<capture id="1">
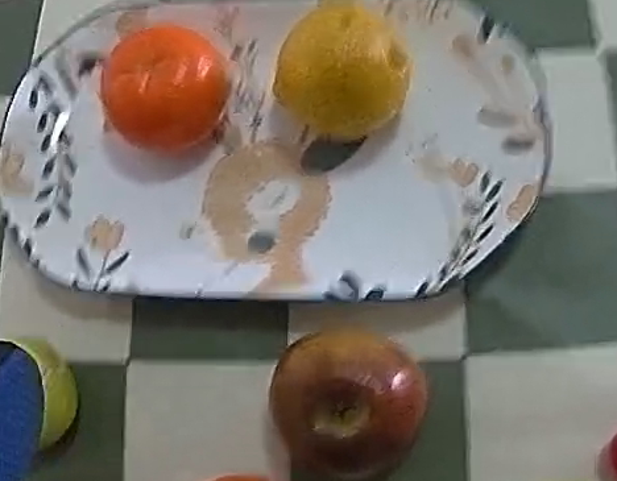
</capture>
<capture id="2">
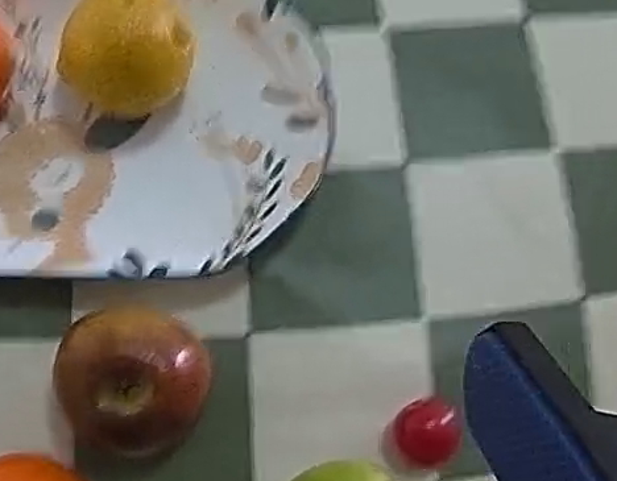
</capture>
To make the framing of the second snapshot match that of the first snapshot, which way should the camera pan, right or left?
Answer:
left
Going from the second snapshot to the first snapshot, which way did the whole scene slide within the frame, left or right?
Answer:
right
